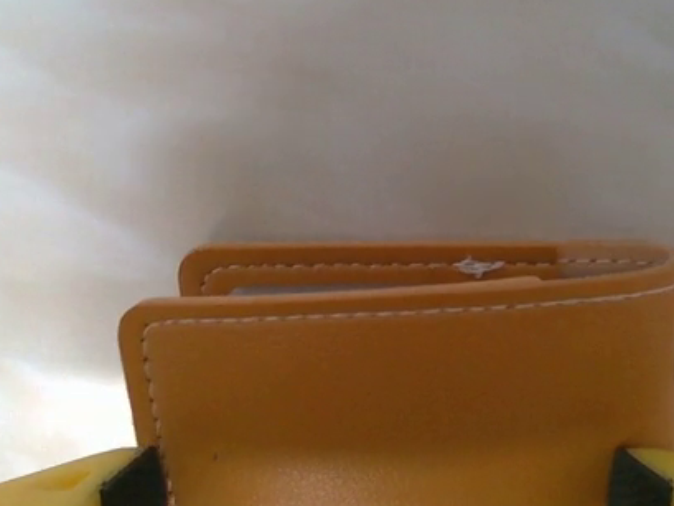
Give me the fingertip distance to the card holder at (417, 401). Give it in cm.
~1.6 centimeters
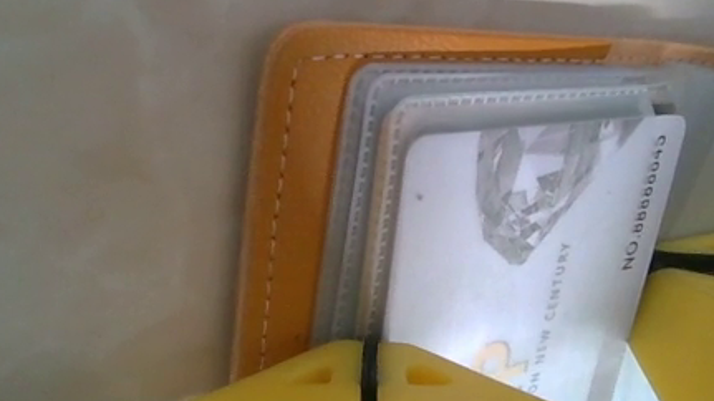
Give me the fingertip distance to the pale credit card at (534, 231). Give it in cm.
~3.3 centimeters
